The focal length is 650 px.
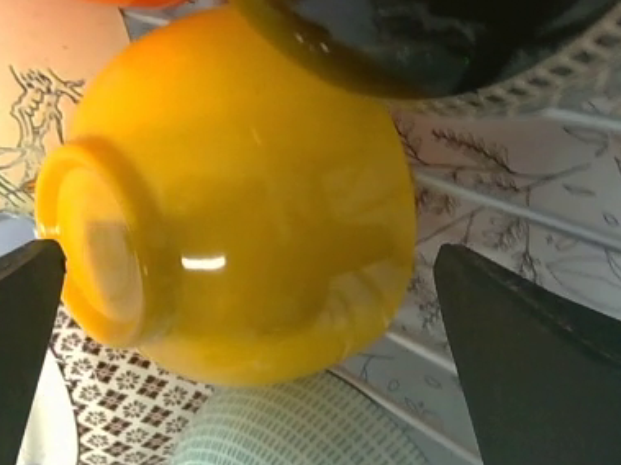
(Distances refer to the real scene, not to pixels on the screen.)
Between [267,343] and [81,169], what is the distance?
2.33 inches

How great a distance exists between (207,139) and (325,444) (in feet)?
0.300

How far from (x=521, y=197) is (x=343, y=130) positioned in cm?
7.1

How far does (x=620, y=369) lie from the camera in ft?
0.267

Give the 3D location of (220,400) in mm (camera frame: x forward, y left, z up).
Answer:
(204, 28, -52)

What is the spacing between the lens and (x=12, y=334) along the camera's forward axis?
0.390 feet

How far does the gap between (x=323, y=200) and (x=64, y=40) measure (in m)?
0.117

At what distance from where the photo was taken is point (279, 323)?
0.150 meters

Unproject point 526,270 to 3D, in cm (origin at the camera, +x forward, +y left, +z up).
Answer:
(19.5, -6.3, -1.1)

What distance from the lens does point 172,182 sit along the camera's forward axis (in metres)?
0.137

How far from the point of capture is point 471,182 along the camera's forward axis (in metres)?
0.198

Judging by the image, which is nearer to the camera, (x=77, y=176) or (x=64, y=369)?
(x=77, y=176)

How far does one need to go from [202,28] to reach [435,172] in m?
0.089

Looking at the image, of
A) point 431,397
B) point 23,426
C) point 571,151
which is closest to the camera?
point 23,426

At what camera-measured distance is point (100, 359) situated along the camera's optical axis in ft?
0.730

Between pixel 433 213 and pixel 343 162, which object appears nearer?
pixel 343 162

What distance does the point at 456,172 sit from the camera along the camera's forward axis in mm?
200

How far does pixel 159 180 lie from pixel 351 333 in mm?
61

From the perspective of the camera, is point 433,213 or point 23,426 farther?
point 433,213

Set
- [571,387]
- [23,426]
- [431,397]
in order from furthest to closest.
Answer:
[431,397]
[23,426]
[571,387]

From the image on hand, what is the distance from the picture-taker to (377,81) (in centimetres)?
11.2

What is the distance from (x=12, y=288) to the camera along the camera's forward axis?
118 millimetres

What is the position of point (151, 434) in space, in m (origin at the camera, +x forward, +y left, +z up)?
(0.234, 0.058, -0.073)
